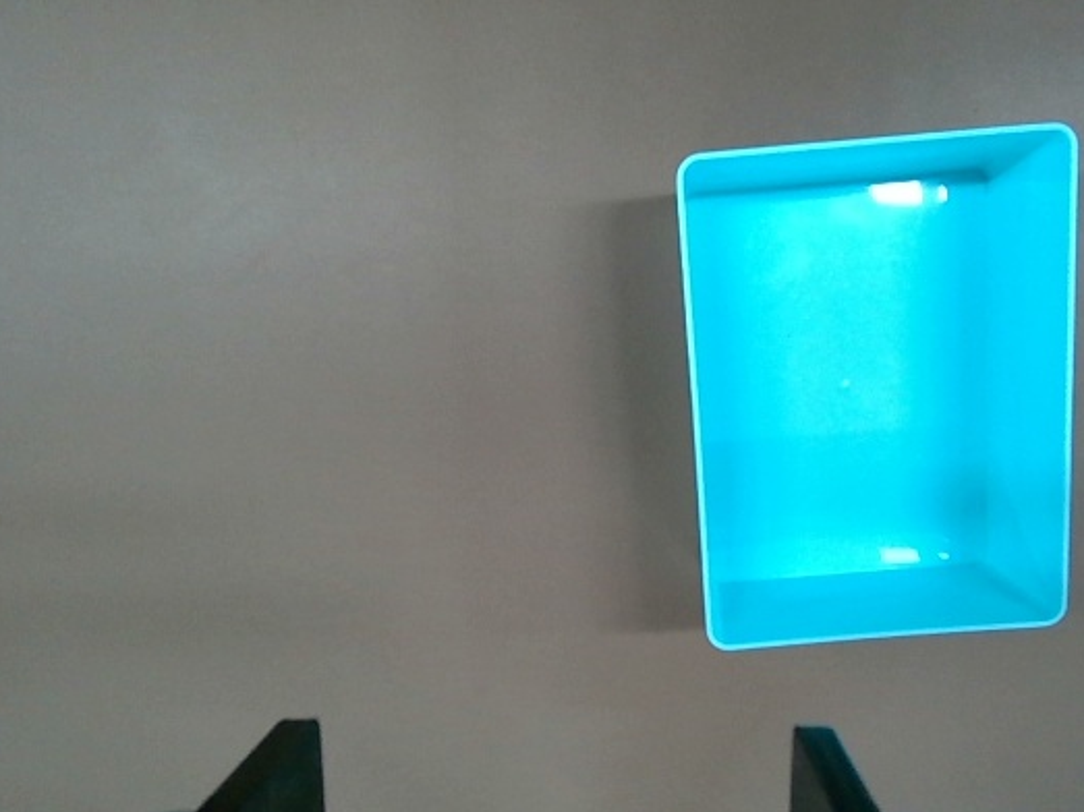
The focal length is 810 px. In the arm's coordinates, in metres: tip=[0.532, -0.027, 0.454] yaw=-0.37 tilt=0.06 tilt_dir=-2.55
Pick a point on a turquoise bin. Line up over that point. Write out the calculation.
Turquoise bin: at (881, 610)
Spot straight below the gripper: (615, 433)
Offset right in the picture ≈ 0.184 m
Offset up in the picture ≈ -0.114 m
Picture right, in the arm's axes = (cos(yaw), sin(yaw)) = (cos(-0.37), sin(-0.37)) = (0.932, -0.362)
Picture up, in the arm's axes = (-sin(yaw), cos(yaw)) = (0.362, 0.932)
Move = offset right × picture right + offset up × picture up = 0.184 × (0.932, -0.362) + (-0.114) × (0.362, 0.932) = (0.130, -0.173) m
New position = tip + move = (0.532, -0.027) + (0.130, -0.173) = (0.662, -0.200) m
Distance to move = √(0.130² + (-0.173)²) = 0.216 m
Lined up to begin with (within 0.02 m)? 0.216 ≥ 0.02, so no
